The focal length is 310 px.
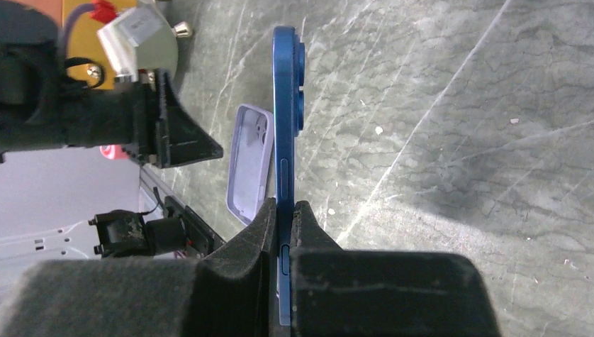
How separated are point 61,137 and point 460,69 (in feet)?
1.09

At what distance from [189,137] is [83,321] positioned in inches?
13.16

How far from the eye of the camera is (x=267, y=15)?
14.20 inches

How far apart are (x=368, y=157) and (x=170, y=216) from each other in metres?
0.47

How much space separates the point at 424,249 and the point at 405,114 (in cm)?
10.6

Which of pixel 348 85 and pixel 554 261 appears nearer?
pixel 554 261

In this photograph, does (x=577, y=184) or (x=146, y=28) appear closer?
(x=577, y=184)

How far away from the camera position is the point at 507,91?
0.617 ft

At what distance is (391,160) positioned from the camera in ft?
0.83

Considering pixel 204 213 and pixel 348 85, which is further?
pixel 204 213

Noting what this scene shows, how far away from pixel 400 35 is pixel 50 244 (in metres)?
0.50

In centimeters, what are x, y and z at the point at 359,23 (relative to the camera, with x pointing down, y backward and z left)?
(-12.7, -26.7, -5.4)

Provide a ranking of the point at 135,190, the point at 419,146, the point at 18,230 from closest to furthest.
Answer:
the point at 419,146, the point at 18,230, the point at 135,190

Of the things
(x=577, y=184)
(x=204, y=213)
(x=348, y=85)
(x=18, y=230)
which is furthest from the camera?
(x=18, y=230)

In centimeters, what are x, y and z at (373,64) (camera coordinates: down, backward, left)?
(-8.8, -25.9, -6.5)

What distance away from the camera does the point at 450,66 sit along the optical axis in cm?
21.3

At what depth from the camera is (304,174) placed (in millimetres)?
332

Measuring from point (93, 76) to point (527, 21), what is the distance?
51.9cm

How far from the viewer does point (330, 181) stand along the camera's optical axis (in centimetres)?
30.4

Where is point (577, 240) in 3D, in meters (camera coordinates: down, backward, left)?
(0.040, -0.168, -0.158)

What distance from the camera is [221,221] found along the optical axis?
0.48 meters

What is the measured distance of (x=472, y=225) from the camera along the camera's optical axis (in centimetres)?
20.9

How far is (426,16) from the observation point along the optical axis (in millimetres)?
222
